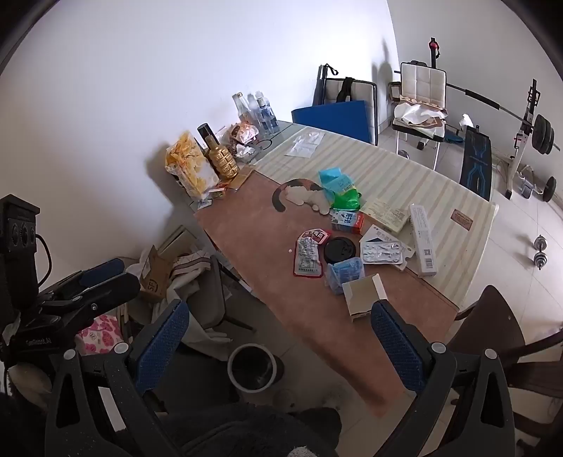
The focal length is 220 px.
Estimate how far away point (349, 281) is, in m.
0.446
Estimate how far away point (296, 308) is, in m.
0.525
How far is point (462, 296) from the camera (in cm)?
39.2
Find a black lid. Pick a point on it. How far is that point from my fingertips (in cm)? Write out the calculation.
Where the fingertips would meet: pixel (281, 299), depth ≈ 12.9 cm
Black lid: pixel (339, 249), depth ≈ 56.4 cm
Forward = object depth - fingertip depth = 56.4 - 12.9 = 43.5 cm
Right of the fingertips ≈ 15.6 cm
Down from the fingertips ≈ -0.9 cm
Straight-line distance = sqrt(forward^2 + right^2 + down^2) = sqrt(43.5^2 + 15.6^2 + (-0.9)^2) = 46.2 cm
